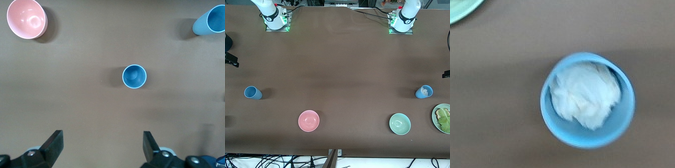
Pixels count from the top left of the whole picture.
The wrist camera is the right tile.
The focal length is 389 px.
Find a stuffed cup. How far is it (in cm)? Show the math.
Position in the image: (587, 100)
Edge pixels: (545, 81), (629, 123)
Size in pixels = sqrt((629 - 545)**2 + (123 - 81)**2) = 94 px
Actual size ~ 9.0 cm
Distance from the camera = focal length * actual size / size in pixels = 389 * 9.0 / 94 = 37.2 cm
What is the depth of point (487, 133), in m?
0.43
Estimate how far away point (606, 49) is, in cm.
41.7
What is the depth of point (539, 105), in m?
0.43
